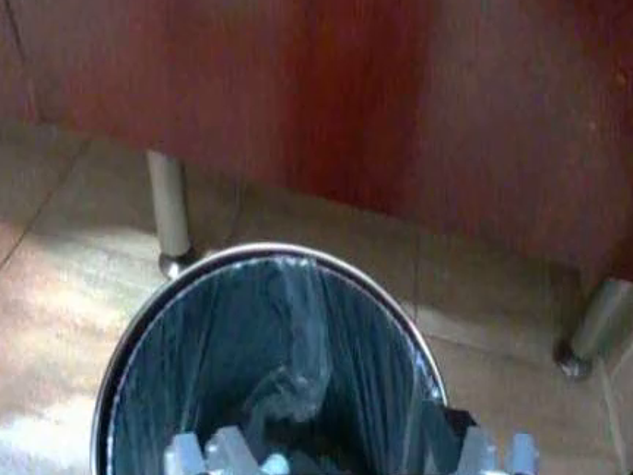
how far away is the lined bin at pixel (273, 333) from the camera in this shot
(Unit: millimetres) about 407 millimetres
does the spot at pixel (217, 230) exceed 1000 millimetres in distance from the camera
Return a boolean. false
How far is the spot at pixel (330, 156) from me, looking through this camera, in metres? about 0.520 metres
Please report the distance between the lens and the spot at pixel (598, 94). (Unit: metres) about 0.430 metres
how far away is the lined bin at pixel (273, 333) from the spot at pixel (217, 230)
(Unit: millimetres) about 384 millimetres
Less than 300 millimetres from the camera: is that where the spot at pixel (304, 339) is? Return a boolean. false
